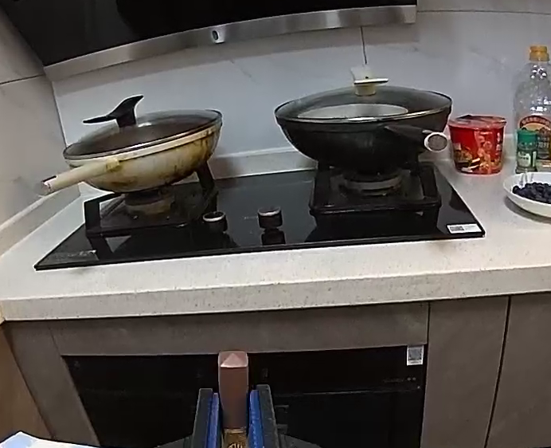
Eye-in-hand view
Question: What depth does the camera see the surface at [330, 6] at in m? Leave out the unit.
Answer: 0.989

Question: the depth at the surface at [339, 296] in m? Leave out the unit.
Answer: 0.644

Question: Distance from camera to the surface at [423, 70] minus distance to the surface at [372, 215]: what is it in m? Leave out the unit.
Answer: 0.262

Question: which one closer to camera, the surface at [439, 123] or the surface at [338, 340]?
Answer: surface at [338, 340]

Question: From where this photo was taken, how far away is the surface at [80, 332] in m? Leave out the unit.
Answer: 0.725

